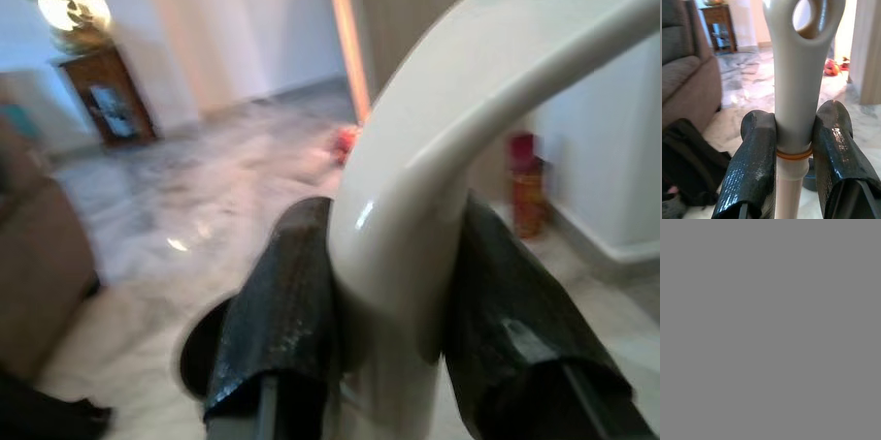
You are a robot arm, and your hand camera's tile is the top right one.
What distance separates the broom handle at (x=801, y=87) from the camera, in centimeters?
The depth is 7.4 cm.
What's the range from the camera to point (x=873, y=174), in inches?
That's 2.6 in.
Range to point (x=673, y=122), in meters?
0.921 m.
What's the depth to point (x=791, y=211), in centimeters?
13.7 cm from the camera.
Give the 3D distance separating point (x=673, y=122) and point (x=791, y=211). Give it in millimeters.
Around 922 mm.
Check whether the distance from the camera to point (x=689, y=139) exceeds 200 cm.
nope
